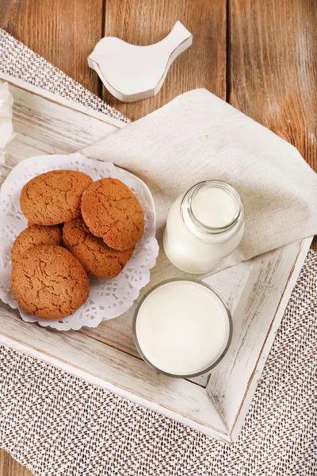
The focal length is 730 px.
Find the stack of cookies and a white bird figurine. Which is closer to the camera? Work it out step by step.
Stack of cookies: pixel (71, 239), depth ~ 61.1 cm
White bird figurine: pixel (137, 63), depth ~ 69.5 cm
Comparison: 61.1 < 69.5
Closer to the camera: stack of cookies
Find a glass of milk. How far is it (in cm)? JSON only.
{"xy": [182, 328], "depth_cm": 62.5}
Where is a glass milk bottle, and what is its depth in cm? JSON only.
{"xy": [204, 226], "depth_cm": 57.4}
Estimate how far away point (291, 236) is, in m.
0.640
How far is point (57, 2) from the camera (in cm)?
71.2
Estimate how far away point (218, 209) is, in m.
0.591
